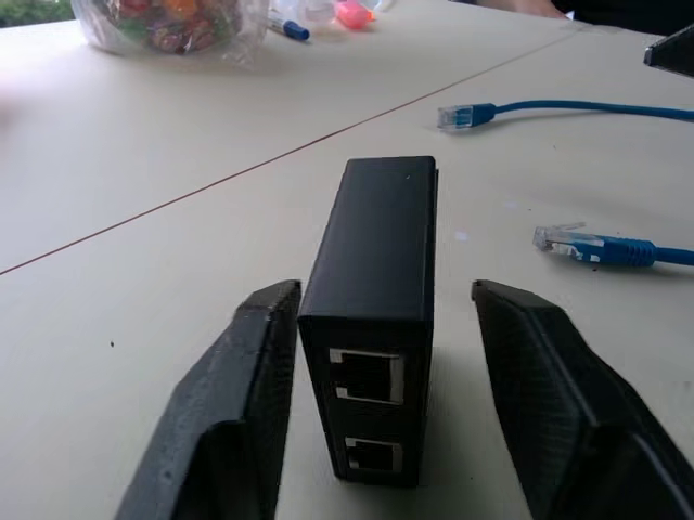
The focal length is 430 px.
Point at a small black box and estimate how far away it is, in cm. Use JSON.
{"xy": [374, 326], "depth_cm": 7.5}
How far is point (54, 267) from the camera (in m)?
0.178
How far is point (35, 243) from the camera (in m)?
0.190
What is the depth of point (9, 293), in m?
0.166
